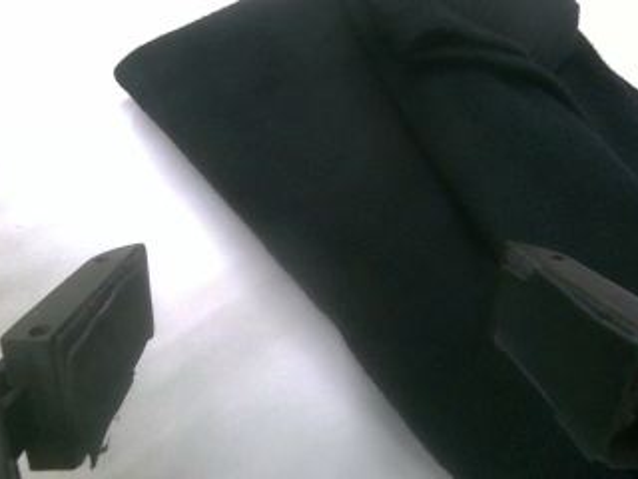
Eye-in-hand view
> Estimate the distance from the camera to the spot at pixel (62, 138).
15.7cm
> What is the depth value of the spot at pixel (631, 96)?
19.4cm
> Measure the spot at pixel (403, 88) to the spot at pixel (445, 422), straight line.
12.1cm
> From the camera's viewpoint, is the spot at pixel (577, 426) closer in than the spot at pixel (445, 422)? (Y/N)
Y
> How far would I have to move to get from the spot at pixel (467, 240) to the spot at pixel (355, 270) in a straight line?
4.1cm
> What is the depth value of the spot at pixel (355, 270)?
13.3cm
